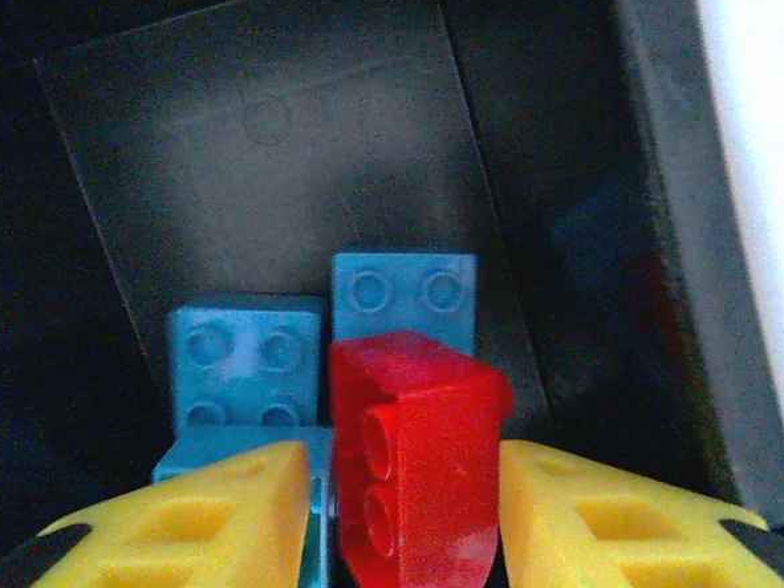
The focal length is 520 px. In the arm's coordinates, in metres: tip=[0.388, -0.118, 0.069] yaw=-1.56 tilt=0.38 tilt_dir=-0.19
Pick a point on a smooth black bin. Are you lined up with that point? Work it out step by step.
Smooth black bin: at (248, 150)
Where the gripper would land: (402, 468)
Error right in the picture ≈ -0.034 m
Error up in the picture ≈ 0.062 m
Picture right, in the arm's axes = (cos(yaw), sin(yaw)) = (cos(-1.56), sin(-1.56)) = (0.011, -1.000)
Picture up, in the arm's axes = (-sin(yaw), cos(yaw)) = (1.000, 0.011)
Move = error right × picture right + error up × picture up = -0.034 × (0.011, -1.000) + 0.062 × (1.000, 0.011) = (0.062, 0.035) m
Goal = tip + move = (0.388, -0.118) + (0.062, 0.035) = (0.450, -0.083) m
Length of the move = √(0.062² + 0.035²) = 0.071 m
Lined up (within 0.02 m)? 0.071 ≥ 0.02, so no
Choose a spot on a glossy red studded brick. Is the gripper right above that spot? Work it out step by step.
Glossy red studded brick: at (413, 455)
Where the gripper would land: (402, 468)
Error right in the picture ≈ 0.001 m
Error up in the picture ≈ 0.007 m
Picture right, in the arm's axes = (cos(yaw), sin(yaw)) = (cos(-1.56), sin(-1.56)) = (0.011, -1.000)
Picture up, in the arm's axes = (-sin(yaw), cos(yaw)) = (1.000, 0.011)
Move = error right × picture right + error up × picture up = 0.001 × (0.011, -1.000) + 0.007 × (1.000, 0.011) = (0.007, -0.001) m
Goal = tip + move = (0.388, -0.118) + (0.007, -0.001) = (0.395, -0.119) m
Length of the move = √(0.007² + (-0.001)²) = 0.007 m
Lined up (within 0.02 m)? 0.007 < 0.02, so yes
